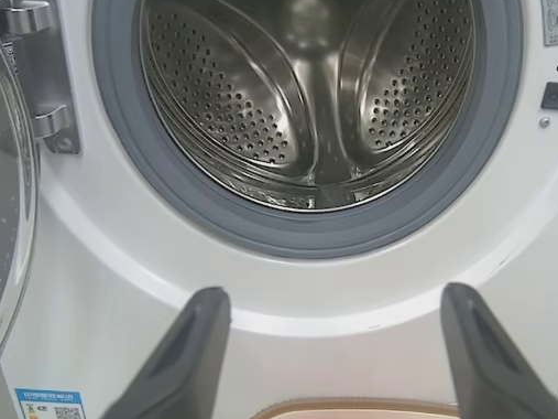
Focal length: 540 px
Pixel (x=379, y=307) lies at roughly 51.6 centimetres from the camera.
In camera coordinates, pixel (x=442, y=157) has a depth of 45.4 centimetres.
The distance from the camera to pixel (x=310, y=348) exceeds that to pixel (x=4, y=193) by 21.3 centimetres.
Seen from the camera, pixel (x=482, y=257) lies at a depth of 47.9 centimetres.
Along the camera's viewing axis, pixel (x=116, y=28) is 40.7 centimetres out.
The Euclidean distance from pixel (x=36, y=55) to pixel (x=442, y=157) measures 32.1 centimetres.
